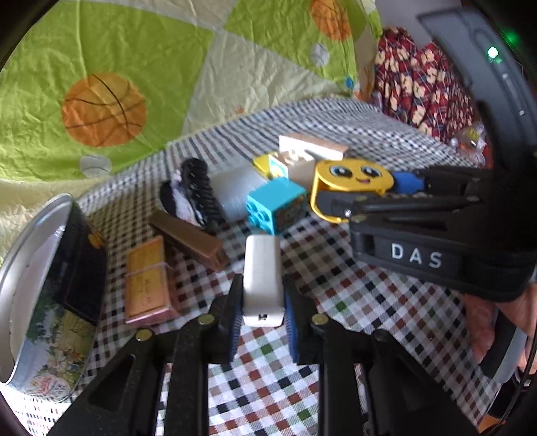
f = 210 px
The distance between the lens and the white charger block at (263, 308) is 9.8 cm.
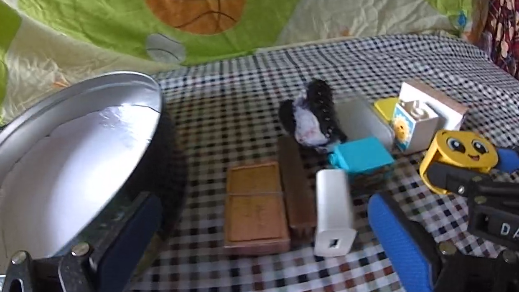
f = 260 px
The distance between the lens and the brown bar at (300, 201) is 16.3 cm.
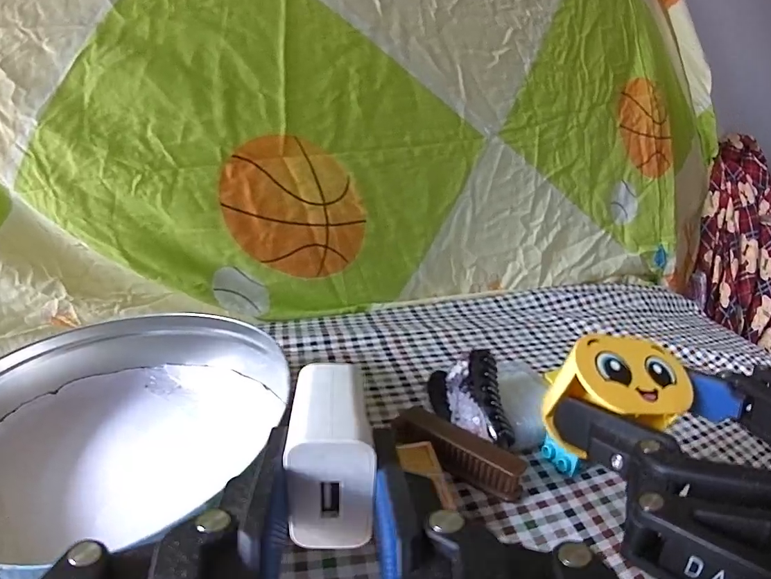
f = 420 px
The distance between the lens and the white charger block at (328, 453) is 9.8 cm.
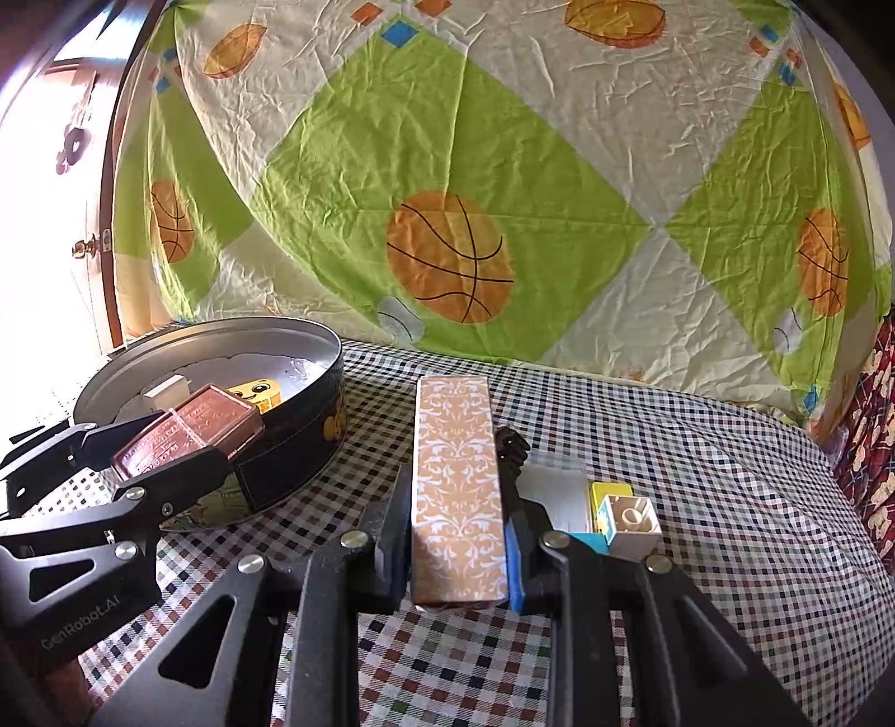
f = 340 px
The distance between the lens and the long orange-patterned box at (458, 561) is 7.9 cm.
